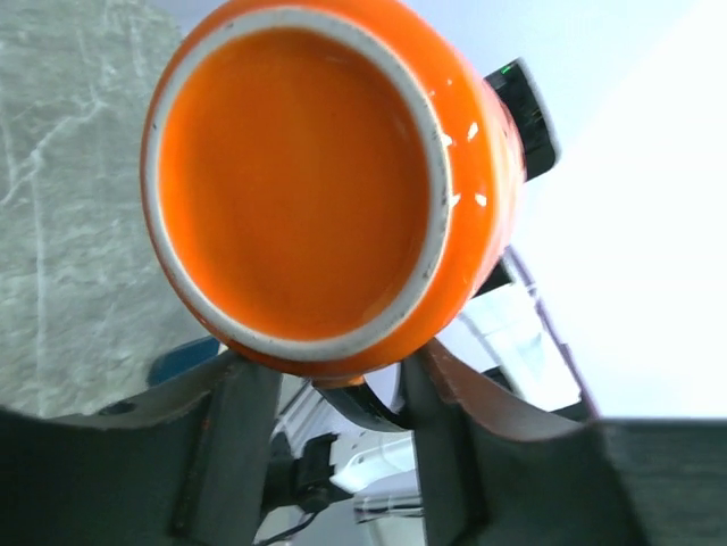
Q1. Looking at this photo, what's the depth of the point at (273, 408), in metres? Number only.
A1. 0.125

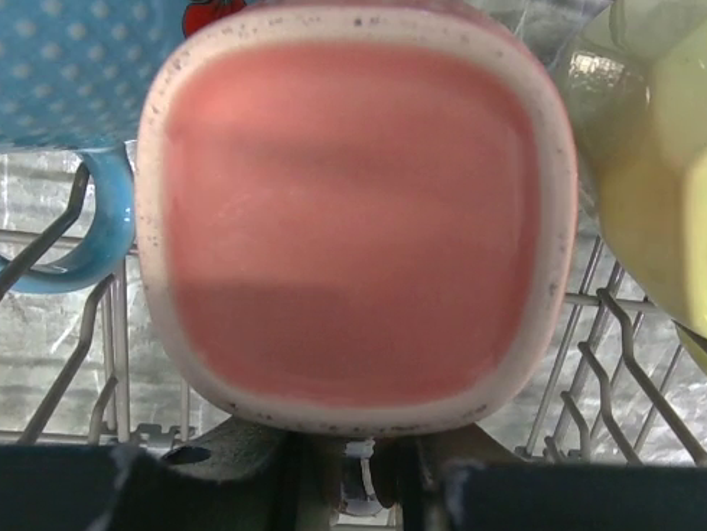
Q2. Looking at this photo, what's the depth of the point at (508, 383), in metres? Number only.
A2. 0.084

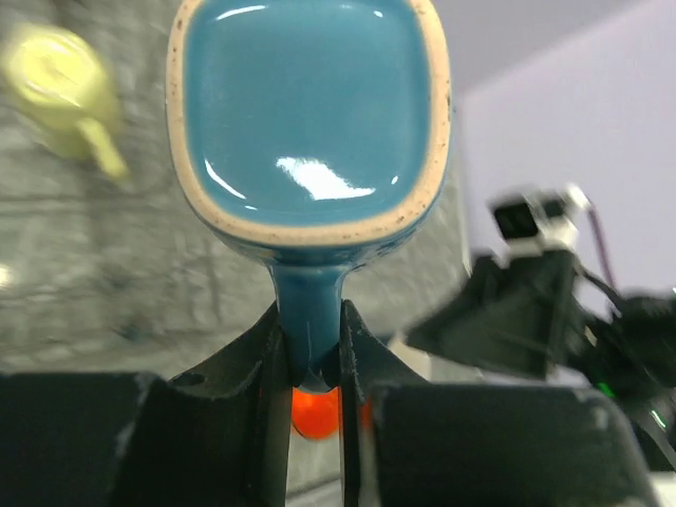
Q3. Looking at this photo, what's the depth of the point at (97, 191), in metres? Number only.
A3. 0.448

